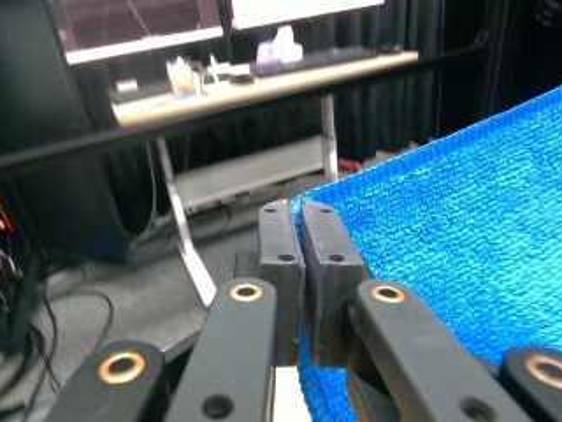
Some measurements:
Prompt: Of the spot at pixel column 76, row 104 and the spot at pixel column 48, row 187, which lies nearer to the camera?
Response: The spot at pixel column 76, row 104.

Prompt: The spot at pixel column 144, row 324 from the spot at pixel column 43, row 385, distance?
Response: About 0.4m.

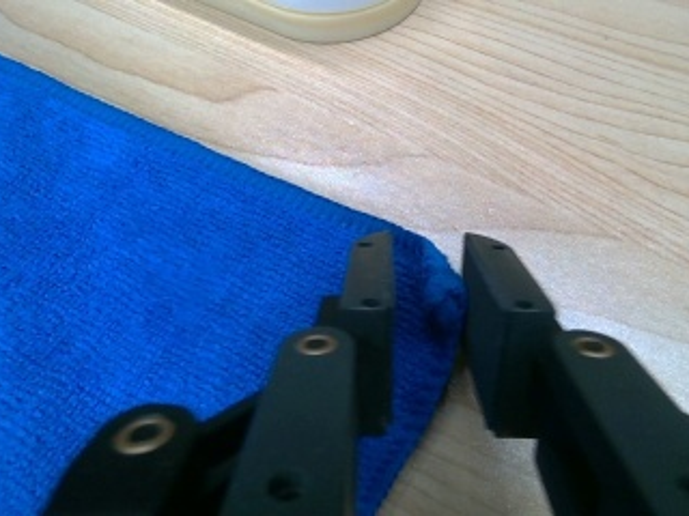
Prompt: Of the spot at pixel column 545, row 446 and the spot at pixel column 293, row 74, which lies nearer to the camera?
Response: The spot at pixel column 545, row 446.

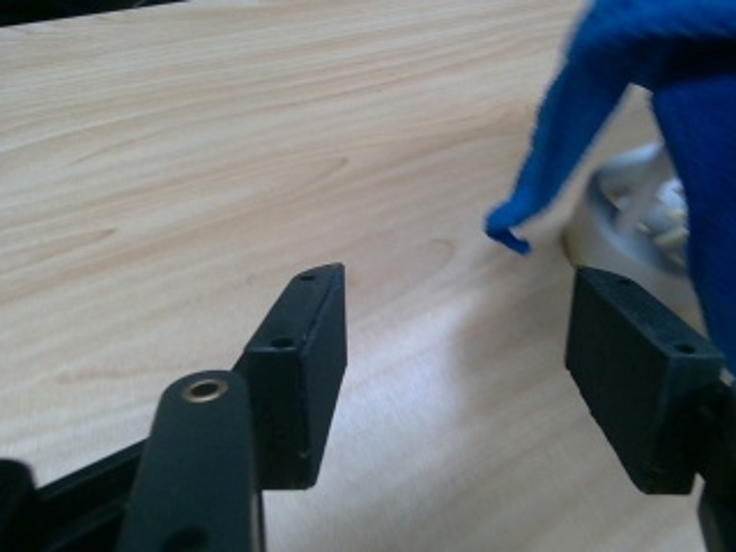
Prompt: Of the spot at pixel column 488, row 362 and the spot at pixel column 394, row 185, which lies nearer to the camera?
Response: The spot at pixel column 488, row 362.

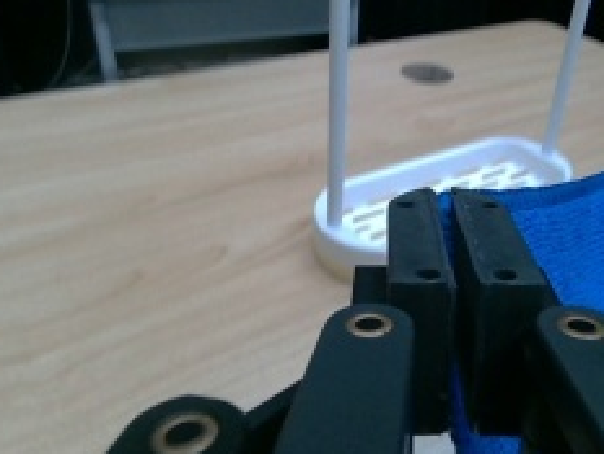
Prompt: Of the spot at pixel column 304, row 245 and the spot at pixel column 397, row 118, which lies nearer to the camera?
Response: The spot at pixel column 304, row 245.

